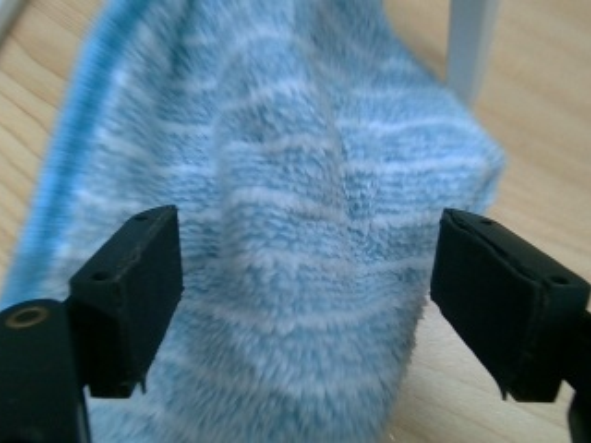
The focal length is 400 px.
**What distance separates the blue striped fluffy cloth at 300,185 from the camera?**
12.4 cm.

**What's the spatial distance between pixel 530,419 and the blue striped fluffy cloth at 300,185?**
10.3 cm.

**How far away from the viewer does pixel 532,102 sit?**
17.8 cm.

**Give an estimate of the distance between pixel 547,364 and pixel 532,102.**
14.4 cm.

